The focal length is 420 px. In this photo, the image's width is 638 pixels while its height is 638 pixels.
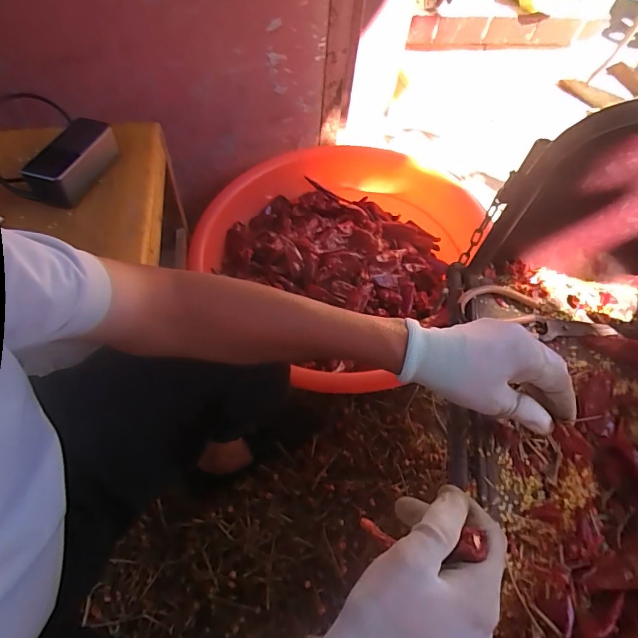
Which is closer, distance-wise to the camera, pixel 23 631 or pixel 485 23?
pixel 23 631

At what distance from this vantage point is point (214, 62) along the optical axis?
30.42 inches

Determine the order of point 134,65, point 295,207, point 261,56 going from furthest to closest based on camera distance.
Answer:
point 295,207 → point 261,56 → point 134,65

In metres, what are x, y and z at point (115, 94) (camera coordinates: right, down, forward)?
(-0.358, -0.395, 0.735)

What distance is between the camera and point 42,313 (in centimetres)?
26.7

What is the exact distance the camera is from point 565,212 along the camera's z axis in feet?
1.41

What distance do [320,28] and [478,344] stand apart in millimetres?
752

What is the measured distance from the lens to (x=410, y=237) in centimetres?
91.6

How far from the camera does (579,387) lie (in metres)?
0.43

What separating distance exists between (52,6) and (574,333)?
2.759ft

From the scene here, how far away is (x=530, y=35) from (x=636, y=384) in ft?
3.77

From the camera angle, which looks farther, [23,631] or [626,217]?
[626,217]

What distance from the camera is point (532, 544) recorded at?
34.1 cm

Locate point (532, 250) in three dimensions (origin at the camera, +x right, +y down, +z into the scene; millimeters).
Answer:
(245, -78, 478)

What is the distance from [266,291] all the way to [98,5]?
0.60m

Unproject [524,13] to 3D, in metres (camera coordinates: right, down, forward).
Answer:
(0.563, -0.838, 1.148)

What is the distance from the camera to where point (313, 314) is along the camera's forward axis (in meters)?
0.35

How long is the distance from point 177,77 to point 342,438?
73.7cm

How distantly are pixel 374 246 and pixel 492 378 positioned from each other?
554 millimetres

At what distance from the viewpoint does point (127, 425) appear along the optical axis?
53.9 centimetres

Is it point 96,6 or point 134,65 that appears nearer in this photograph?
point 96,6

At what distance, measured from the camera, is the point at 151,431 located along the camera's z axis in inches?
21.71

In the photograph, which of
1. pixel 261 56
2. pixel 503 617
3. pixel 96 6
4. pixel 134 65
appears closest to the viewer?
pixel 503 617
